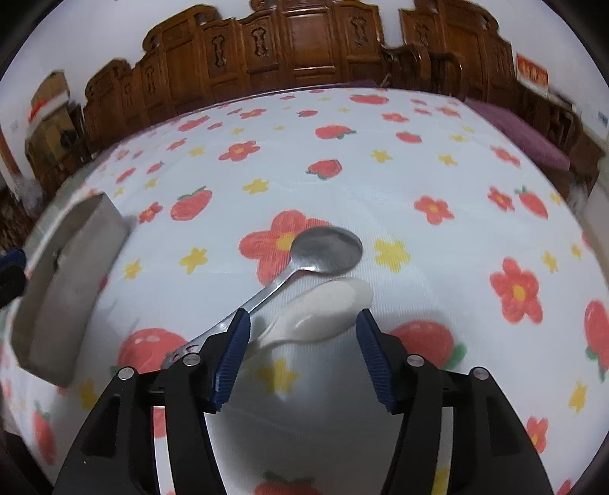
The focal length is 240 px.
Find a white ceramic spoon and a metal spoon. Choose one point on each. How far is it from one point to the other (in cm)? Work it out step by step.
White ceramic spoon: pixel (327, 308), depth ~ 12.9 cm
Metal spoon: pixel (327, 248), depth ~ 15.5 cm
Gap in the image plane ~ 3.5 cm
Depth gap = 15.5 - 12.9 = 2.6 cm
Straight-line distance = sqrt(gap in the image plane**2 + depth gap**2) = sqrt(3.5**2 + 2.6**2) = 4.4 cm
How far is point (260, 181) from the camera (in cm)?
22.4
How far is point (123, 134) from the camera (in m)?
1.09
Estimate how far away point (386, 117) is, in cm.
30.0
